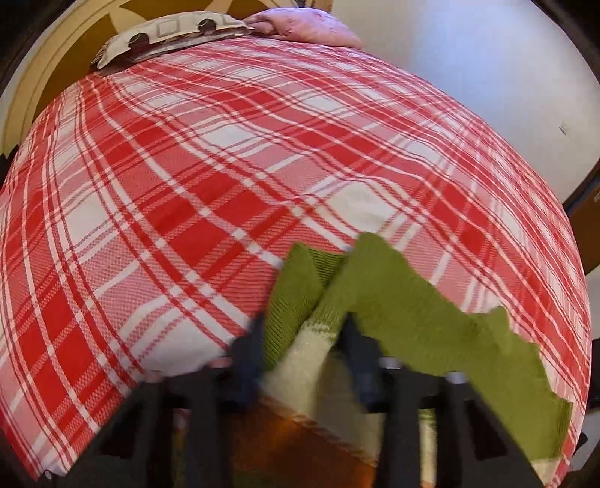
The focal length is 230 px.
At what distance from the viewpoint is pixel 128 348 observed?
0.094 m

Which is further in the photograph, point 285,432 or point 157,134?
point 157,134

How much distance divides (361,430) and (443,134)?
44.2cm

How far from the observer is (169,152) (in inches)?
7.06

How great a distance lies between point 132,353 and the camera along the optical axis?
93mm

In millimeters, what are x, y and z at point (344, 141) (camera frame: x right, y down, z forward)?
(46, -128, 226)

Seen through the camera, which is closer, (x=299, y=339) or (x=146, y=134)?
(x=299, y=339)

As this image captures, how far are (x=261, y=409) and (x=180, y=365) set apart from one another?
1.88 inches

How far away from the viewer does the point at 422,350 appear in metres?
0.112

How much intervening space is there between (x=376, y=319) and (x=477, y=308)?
0.349ft

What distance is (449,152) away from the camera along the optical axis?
269 mm

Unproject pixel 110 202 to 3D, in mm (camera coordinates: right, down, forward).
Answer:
(-160, -47, 140)

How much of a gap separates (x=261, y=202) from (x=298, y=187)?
3.2 centimetres

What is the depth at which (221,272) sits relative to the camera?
0.129m

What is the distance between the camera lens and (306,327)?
9.8cm

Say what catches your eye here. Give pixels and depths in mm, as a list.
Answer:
- garment (405, 323): 118 mm

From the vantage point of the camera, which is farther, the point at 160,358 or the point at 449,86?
the point at 449,86

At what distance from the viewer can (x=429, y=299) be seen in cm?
12.8
